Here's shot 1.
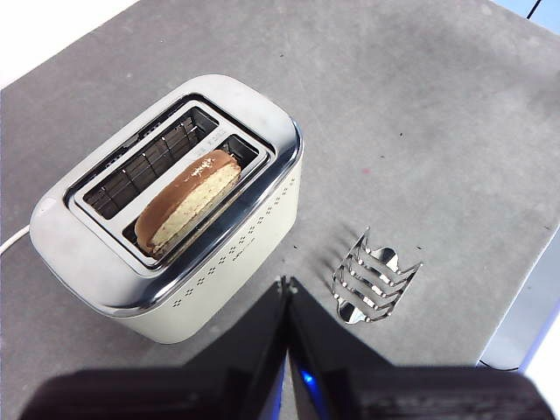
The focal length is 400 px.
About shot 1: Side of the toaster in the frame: left.
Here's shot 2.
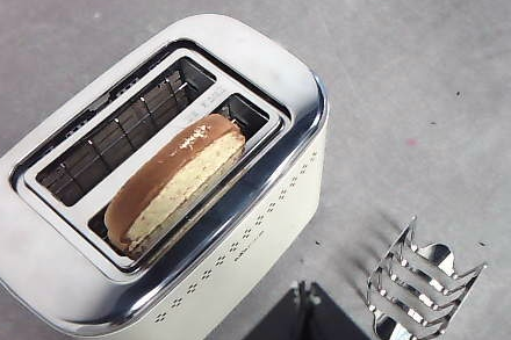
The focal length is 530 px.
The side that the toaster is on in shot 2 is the left.
